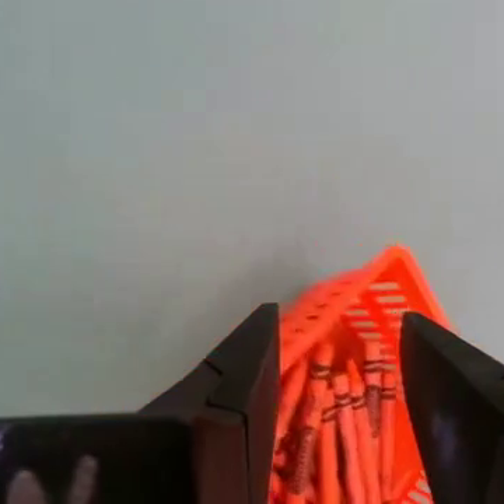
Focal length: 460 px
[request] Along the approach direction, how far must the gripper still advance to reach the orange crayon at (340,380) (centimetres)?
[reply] 7.4 cm
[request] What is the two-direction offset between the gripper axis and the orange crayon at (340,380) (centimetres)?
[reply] 0.9 cm to the right, 6.6 cm down
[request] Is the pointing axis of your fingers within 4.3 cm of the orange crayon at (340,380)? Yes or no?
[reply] no
